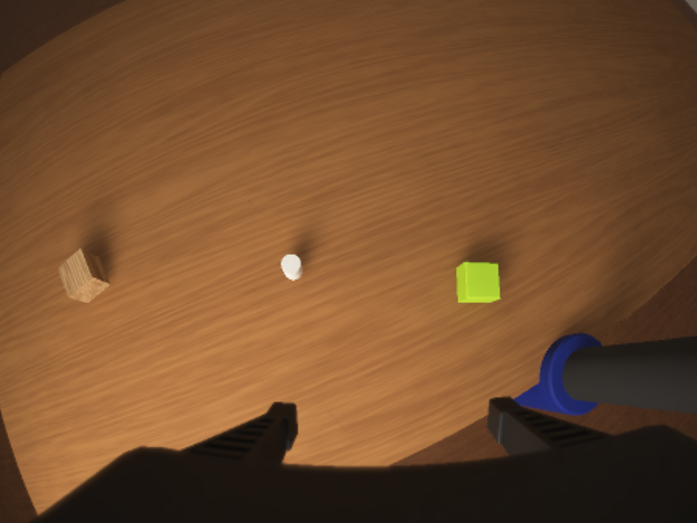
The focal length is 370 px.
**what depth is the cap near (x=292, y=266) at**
33 centimeters

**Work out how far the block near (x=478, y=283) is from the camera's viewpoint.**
33 centimeters

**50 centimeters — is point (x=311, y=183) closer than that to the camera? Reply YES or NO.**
YES

